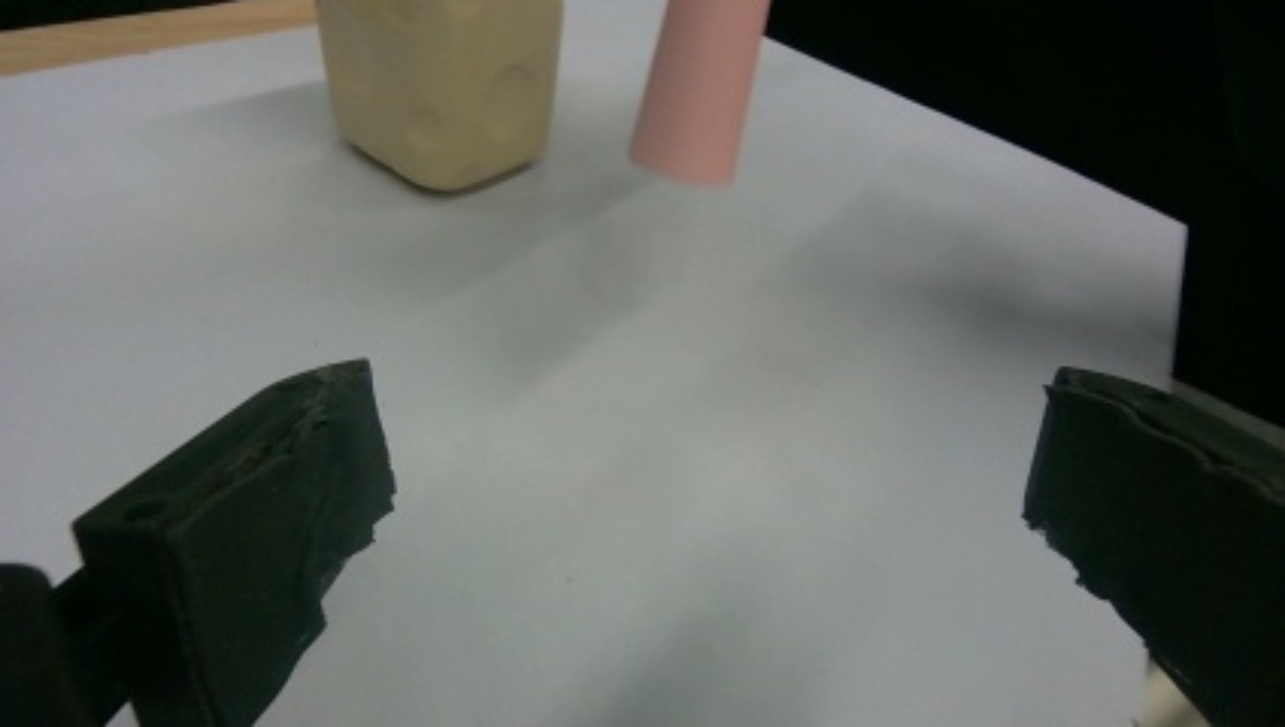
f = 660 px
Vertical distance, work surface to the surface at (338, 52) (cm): 5
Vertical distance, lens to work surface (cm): 17
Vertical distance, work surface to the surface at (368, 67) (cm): 5
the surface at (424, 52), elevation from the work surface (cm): 7
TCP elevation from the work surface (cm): 9
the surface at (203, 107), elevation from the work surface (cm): 0
